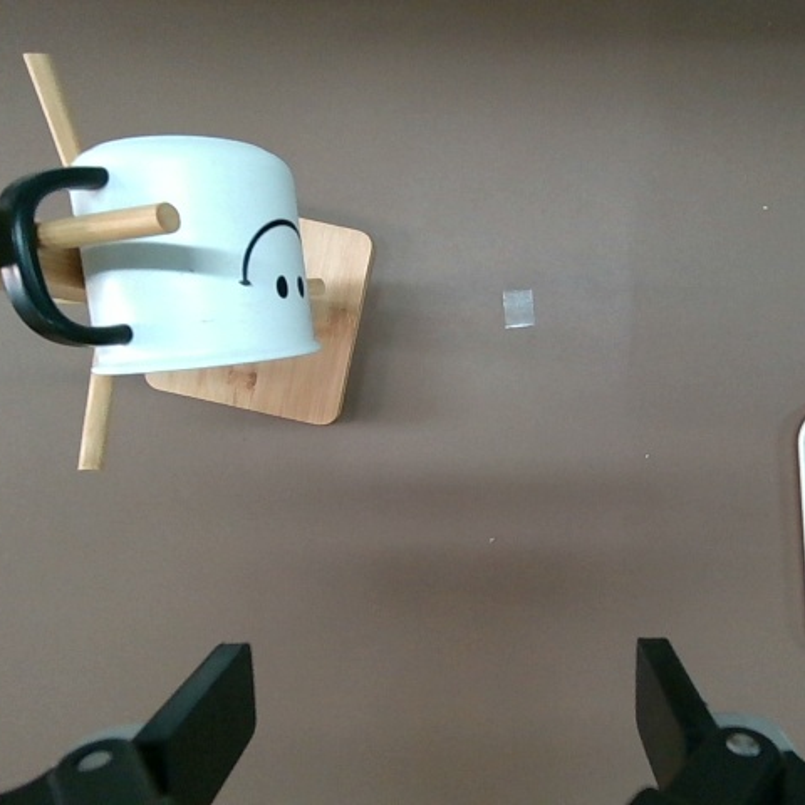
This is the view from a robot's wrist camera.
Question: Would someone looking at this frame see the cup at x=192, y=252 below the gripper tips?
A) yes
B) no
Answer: B

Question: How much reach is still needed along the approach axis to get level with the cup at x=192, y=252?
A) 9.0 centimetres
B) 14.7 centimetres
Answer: A

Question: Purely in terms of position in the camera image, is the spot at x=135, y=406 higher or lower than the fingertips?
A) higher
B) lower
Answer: A

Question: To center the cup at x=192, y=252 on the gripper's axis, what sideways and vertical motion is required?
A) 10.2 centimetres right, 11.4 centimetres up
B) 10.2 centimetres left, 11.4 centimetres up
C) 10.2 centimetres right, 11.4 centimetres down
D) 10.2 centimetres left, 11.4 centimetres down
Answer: B

